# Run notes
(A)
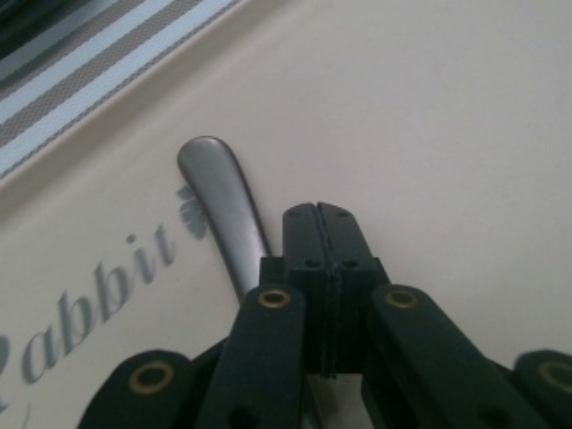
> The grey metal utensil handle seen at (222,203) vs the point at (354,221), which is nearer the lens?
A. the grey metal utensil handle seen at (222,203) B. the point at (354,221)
B. the point at (354,221)
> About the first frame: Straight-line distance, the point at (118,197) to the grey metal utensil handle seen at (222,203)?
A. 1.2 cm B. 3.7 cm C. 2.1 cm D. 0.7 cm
B. 3.7 cm
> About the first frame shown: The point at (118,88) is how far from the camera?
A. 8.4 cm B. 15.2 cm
B. 15.2 cm
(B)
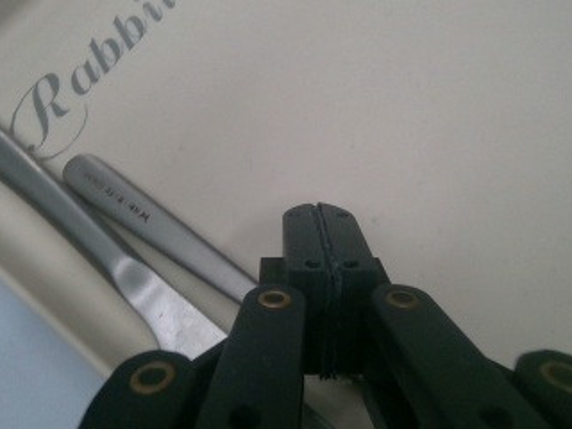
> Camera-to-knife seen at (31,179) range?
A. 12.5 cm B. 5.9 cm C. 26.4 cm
A. 12.5 cm
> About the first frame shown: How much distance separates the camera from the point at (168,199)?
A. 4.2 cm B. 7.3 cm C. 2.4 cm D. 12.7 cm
D. 12.7 cm
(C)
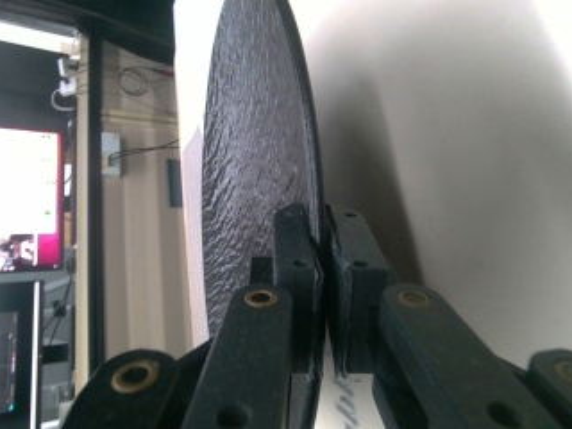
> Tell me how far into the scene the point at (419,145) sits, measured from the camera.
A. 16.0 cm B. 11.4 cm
A. 16.0 cm
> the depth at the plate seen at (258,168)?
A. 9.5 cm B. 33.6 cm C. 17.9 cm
C. 17.9 cm
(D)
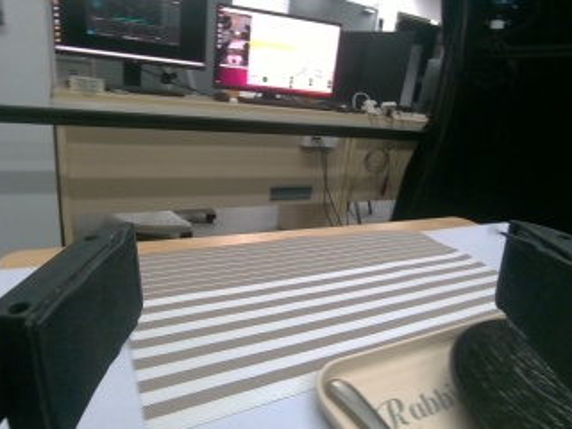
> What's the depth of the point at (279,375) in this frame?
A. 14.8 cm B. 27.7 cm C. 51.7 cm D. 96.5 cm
B. 27.7 cm
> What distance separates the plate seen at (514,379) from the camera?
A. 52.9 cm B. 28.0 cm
B. 28.0 cm
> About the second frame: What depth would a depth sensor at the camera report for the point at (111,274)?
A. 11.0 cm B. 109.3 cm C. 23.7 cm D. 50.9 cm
A. 11.0 cm
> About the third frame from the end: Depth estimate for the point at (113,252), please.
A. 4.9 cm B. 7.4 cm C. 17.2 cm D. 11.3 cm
D. 11.3 cm
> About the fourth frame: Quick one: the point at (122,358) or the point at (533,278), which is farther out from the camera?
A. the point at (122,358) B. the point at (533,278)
A. the point at (122,358)
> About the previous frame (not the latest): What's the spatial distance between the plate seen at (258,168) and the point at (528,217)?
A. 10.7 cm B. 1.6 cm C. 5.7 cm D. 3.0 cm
A. 10.7 cm
